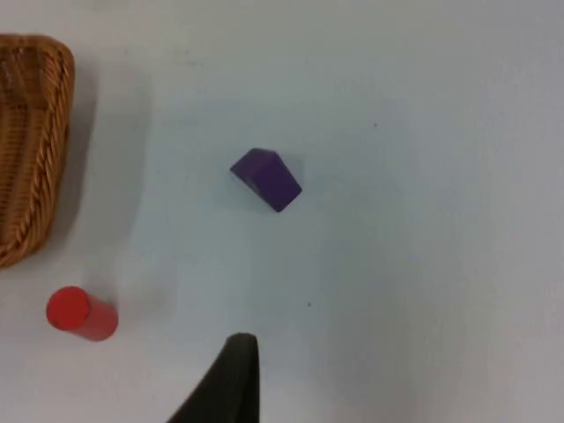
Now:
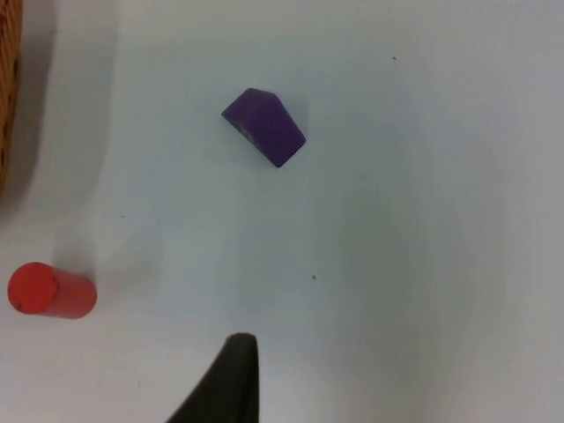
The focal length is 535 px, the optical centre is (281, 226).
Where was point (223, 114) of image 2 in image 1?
[231, 169]
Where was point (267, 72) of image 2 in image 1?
[270, 135]
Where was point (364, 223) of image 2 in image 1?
[351, 261]
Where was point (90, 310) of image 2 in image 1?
[111, 334]
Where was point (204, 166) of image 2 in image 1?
[215, 212]
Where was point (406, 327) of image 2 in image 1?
[388, 351]
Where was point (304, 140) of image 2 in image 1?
[300, 190]
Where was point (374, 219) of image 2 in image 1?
[360, 258]
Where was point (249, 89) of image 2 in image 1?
[253, 149]
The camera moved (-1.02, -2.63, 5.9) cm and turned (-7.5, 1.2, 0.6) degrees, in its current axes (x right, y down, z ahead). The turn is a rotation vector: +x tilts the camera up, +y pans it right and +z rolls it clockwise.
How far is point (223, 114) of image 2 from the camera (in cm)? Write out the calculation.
Same point in image 1: (231, 169)
Lens distortion: small
Corrected for the turn = (231, 169) rotated by (7.5, -1.2, -0.6) degrees = (217, 97)
Shift in y = 97 - 114 = -17 px
Pixels from centre = 97 - 226 = -129 px
Depth = (focal length · move down - pixels from centre · move ahead) / shift = (535 · (-2.63) - (-129) · 5.9) / (-17) = (-1407.05 - (-761.1)) / (-17) = -645.95 / (-17) = 38.0 cm
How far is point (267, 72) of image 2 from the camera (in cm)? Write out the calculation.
Same point in image 1: (270, 135)
Lens distortion: small
Corrected for the turn = (270, 135) rotated by (7.5, -1.2, -0.6) degrees = (257, 61)
Shift in y = 61 - 72 = -11 px
Pixels from centre = 61 - 226 = -165 px
Depth = (focal length · move down - pixels from centre · move ahead) / shift = (535 · (-2.63) - (-165) · 5.9) / (-11) = (-1407.05 - (-973.5)) / (-11) = -433.55 / (-11) = 39.4 cm
